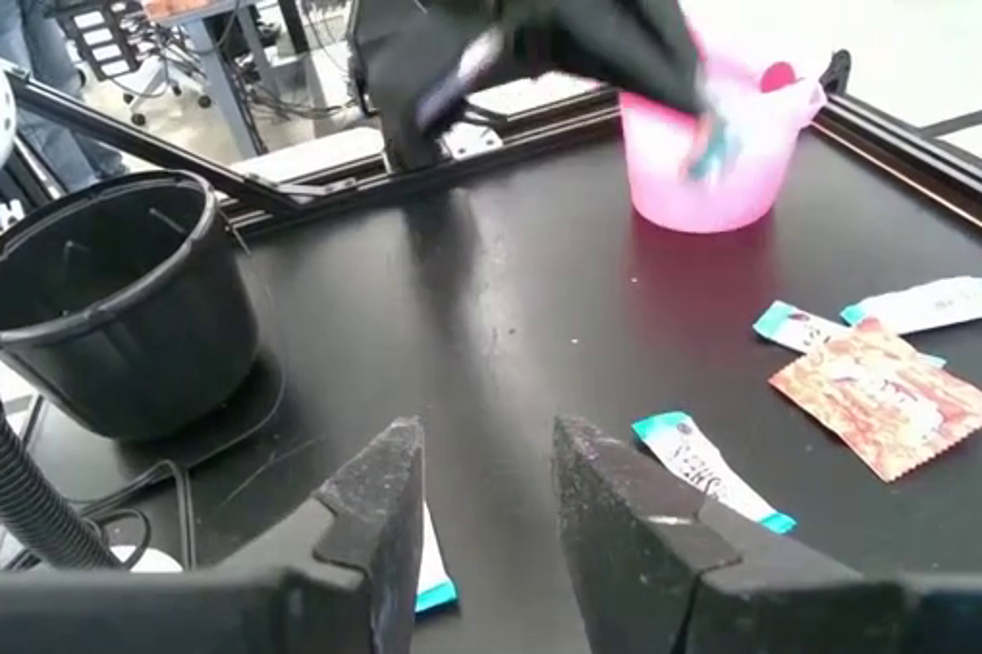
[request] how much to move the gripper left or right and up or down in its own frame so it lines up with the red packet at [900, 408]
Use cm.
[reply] 24.8 centimeters to the right, then 9.7 centimeters down
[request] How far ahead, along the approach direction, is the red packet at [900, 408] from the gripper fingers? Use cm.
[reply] 21.1 centimeters
